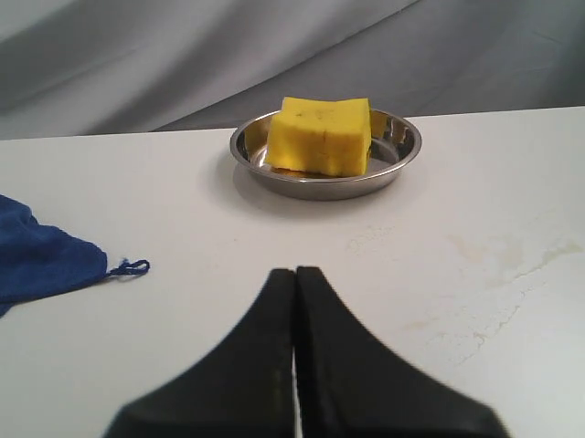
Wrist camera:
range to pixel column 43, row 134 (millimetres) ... 1166
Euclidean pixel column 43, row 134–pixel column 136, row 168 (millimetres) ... 726
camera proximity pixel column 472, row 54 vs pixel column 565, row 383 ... pixel column 565, row 383
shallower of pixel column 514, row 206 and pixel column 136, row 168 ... pixel column 514, row 206
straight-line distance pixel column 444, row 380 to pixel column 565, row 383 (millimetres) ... 77
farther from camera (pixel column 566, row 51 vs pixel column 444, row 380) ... pixel column 566, row 51
